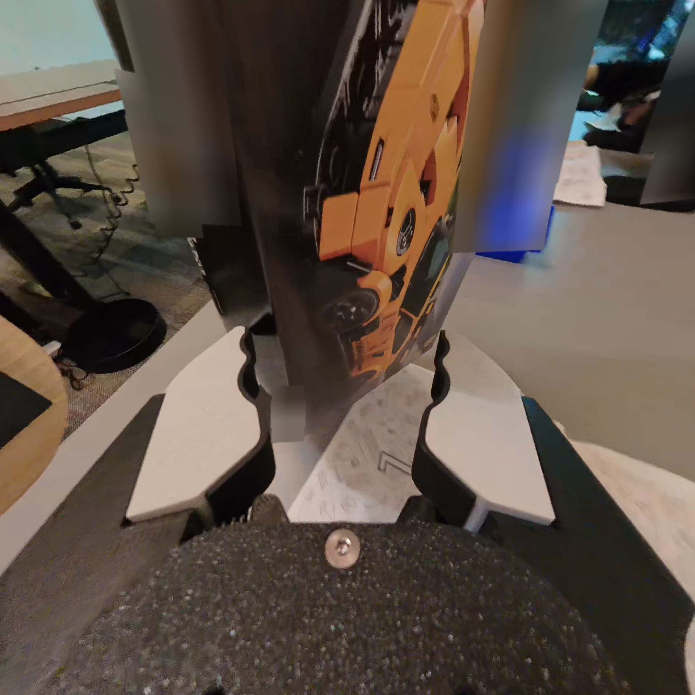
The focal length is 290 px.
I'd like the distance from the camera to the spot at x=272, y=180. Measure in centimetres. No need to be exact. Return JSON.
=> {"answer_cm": 7}
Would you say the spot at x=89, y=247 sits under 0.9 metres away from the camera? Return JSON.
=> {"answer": false}
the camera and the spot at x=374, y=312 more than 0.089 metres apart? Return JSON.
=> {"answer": true}
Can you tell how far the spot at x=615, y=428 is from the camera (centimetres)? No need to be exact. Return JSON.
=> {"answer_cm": 29}
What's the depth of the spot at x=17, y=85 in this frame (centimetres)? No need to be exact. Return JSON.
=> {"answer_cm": 119}
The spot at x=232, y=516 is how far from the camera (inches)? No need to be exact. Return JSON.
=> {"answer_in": 3}
